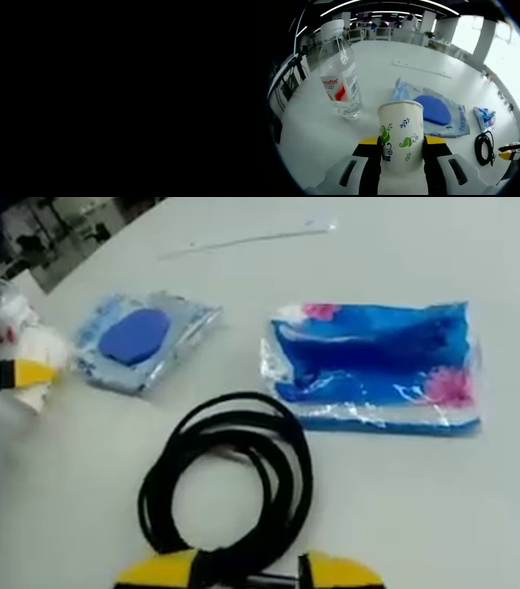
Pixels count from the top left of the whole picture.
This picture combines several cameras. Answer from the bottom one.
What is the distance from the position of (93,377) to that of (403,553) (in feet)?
1.05

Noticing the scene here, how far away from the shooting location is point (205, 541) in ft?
0.56

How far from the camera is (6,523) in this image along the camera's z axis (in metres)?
0.23

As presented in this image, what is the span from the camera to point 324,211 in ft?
1.45

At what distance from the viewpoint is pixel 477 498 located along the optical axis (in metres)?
0.14

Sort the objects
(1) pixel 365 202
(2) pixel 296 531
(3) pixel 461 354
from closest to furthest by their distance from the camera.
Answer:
(2) pixel 296 531
(3) pixel 461 354
(1) pixel 365 202

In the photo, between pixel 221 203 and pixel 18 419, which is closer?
pixel 18 419

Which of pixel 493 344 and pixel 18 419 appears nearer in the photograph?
pixel 493 344

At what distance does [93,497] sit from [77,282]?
0.64 metres

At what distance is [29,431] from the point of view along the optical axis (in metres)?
0.31

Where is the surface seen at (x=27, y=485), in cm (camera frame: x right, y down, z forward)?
(-22.5, 8.7, 25.2)

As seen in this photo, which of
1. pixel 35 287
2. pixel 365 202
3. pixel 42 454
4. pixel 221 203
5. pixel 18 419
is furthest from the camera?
pixel 35 287

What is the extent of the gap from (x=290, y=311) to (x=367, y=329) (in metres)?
0.07

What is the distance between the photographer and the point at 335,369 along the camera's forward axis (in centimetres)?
21.1

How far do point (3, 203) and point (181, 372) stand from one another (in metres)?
6.10

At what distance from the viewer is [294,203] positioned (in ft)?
1.66

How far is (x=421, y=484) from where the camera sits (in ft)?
0.50

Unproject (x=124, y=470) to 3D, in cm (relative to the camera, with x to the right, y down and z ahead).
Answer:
(-10.0, 5.7, 22.5)

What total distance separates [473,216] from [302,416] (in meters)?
0.39

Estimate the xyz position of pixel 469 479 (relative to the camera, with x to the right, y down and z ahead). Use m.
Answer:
(0.111, 0.044, 0.144)

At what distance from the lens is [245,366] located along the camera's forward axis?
25.8 centimetres

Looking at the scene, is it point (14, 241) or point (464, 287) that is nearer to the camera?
point (464, 287)

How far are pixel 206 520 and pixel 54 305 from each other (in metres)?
0.68
